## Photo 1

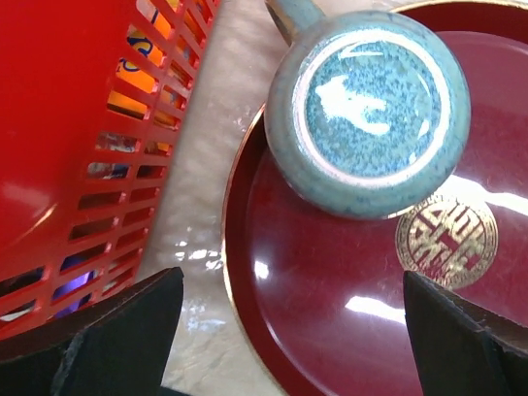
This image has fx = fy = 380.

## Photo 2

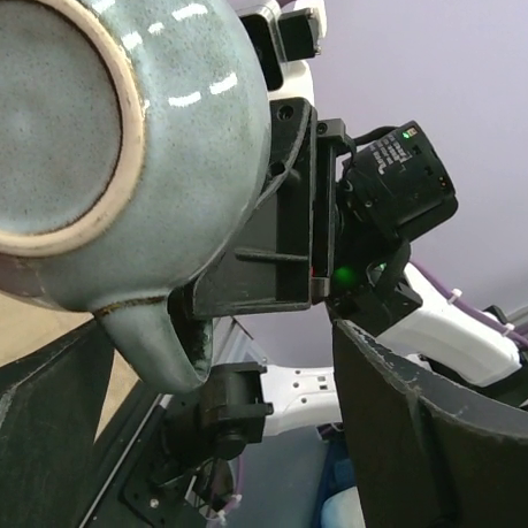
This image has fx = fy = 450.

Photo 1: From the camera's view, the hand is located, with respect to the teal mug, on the left.
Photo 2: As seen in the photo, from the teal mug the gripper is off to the right.
